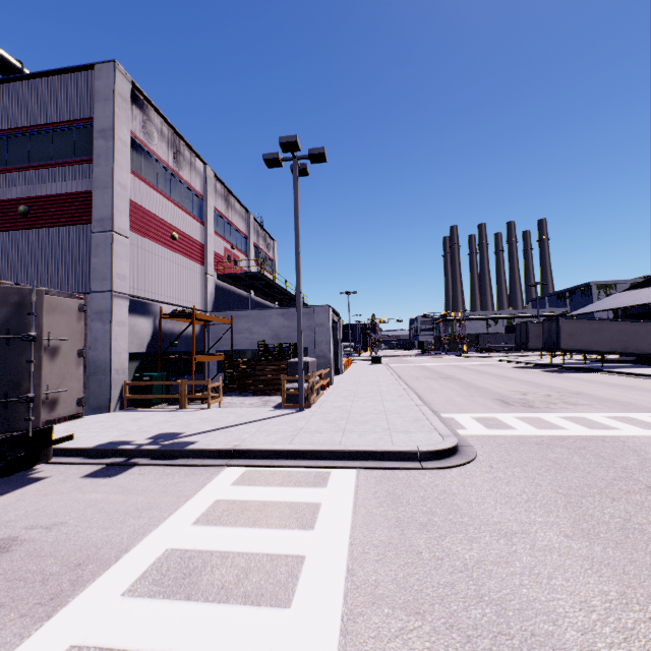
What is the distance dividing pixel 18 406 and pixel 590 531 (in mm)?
9202

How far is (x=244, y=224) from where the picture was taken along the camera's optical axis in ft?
95.3

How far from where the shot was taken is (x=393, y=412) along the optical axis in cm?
1134

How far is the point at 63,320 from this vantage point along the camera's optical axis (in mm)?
7113

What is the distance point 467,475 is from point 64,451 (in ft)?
31.4

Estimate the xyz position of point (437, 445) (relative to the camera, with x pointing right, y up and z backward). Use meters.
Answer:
(2.57, -2.73, -7.45)

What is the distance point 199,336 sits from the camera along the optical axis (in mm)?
20562

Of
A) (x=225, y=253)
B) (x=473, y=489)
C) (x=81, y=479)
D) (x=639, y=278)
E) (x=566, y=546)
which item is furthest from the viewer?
(x=639, y=278)

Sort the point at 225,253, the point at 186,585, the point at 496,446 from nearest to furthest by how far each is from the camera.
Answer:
1. the point at 186,585
2. the point at 496,446
3. the point at 225,253

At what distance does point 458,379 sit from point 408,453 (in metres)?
17.8

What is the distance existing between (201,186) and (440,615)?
2391 cm

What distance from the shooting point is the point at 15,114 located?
14781mm

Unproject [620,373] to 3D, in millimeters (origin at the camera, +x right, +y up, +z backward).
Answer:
(20667, -3379, -22766)

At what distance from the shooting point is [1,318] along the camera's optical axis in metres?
5.65

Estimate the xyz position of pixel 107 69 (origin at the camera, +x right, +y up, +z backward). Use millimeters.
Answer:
(-9411, 11034, -14039)

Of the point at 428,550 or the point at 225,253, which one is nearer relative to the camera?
the point at 428,550

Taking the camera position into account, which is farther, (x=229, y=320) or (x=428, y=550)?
(x=229, y=320)

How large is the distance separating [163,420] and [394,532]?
9336mm

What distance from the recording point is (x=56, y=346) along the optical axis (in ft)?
22.8

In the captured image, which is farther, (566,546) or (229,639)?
(566,546)

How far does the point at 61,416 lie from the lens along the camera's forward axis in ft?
22.9

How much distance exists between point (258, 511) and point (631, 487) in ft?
21.0

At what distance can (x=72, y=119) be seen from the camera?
47.1ft
